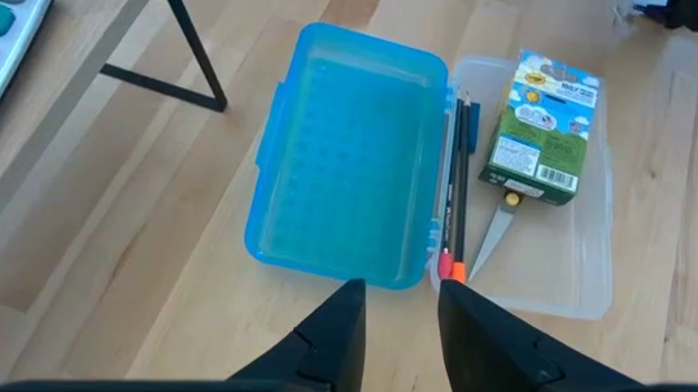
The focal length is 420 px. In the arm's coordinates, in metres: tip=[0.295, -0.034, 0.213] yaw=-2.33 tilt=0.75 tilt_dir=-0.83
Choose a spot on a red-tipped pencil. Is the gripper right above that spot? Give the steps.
Red-tipped pencil: at (448, 221)
Spot straight below the gripper: (356, 372)
Error right in the picture ≈ 0.072 m
Error up in the picture ≈ 0.116 m
Picture right, in the arm's axes = (cos(yaw), sin(yaw)) = (cos(-2.33), sin(-2.33)) = (-0.688, -0.725)
Picture up, in the arm's axes = (-sin(yaw), cos(yaw)) = (0.725, -0.688)
Move = error right × picture right + error up × picture up = 0.072 × (-0.688, -0.725) + 0.116 × (0.725, -0.688) = (0.035, -0.132) m
New position = tip + move = (0.295, -0.034) + (0.035, -0.132) = (0.330, -0.166) m
Length of the move = √(0.035² + (-0.132)²) = 0.137 m
Lined up (within 0.02 m)? 0.137 ≥ 0.02, so no
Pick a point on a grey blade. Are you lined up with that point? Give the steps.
Grey blade: at (489, 242)
Spot straight below the gripper: (356, 372)
Error right in the picture ≈ 0.109 m
Error up in the picture ≈ 0.102 m
Picture right, in the arm's axes = (cos(yaw), sin(yaw)) = (cos(-2.33), sin(-2.33)) = (-0.688, -0.725)
Picture up, in the arm's axes = (-sin(yaw), cos(yaw)) = (0.725, -0.688)
Move = error right × picture right + error up × picture up = 0.109 × (-0.688, -0.725) + 0.102 × (0.725, -0.688) = (-0.001, -0.149) m
New position = tip + move = (0.295, -0.034) + (-0.001, -0.149) = (0.294, -0.183) m
Length of the move = √((-0.001)² + (-0.149)²) = 0.149 m
Lined up (within 0.02 m)? 0.149 ≥ 0.02, so no
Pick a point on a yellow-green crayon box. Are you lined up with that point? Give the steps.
Yellow-green crayon box: at (541, 118)
Spot straight below the gripper: (356, 372)
Error right in the picture ≈ 0.147 m
Error up in the picture ≈ 0.193 m
Picture right, in the arm's axes = (cos(yaw), sin(yaw)) = (cos(-2.33), sin(-2.33)) = (-0.688, -0.725)
Picture up, in the arm's axes = (-sin(yaw), cos(yaw)) = (0.725, -0.688)
Move = error right × picture right + error up × picture up = 0.147 × (-0.688, -0.725) + 0.193 × (0.725, -0.688) = (0.039, -0.239) m
New position = tip + move = (0.295, -0.034) + (0.039, -0.239) = (0.334, -0.273) m
Length of the move = √(0.039² + (-0.239)²) = 0.242 m
Lined up (within 0.02 m)? 0.242 ≥ 0.02, so no
